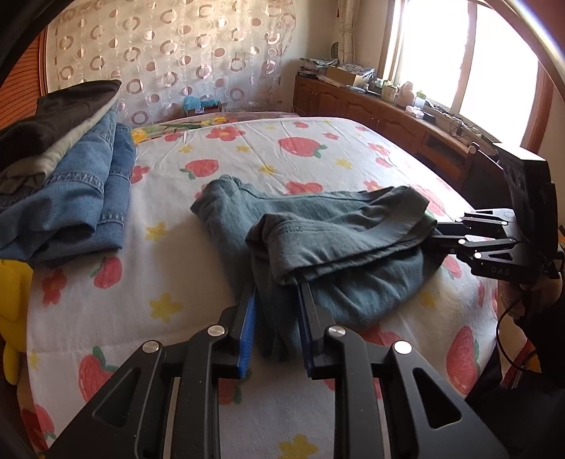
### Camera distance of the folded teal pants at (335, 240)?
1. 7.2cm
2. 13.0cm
2

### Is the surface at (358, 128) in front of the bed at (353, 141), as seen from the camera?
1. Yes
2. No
2

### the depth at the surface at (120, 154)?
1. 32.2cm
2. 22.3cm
2

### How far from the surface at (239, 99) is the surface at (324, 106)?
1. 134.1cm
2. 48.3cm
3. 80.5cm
3

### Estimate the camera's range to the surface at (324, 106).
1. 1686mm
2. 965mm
1

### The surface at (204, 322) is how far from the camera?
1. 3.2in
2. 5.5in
2

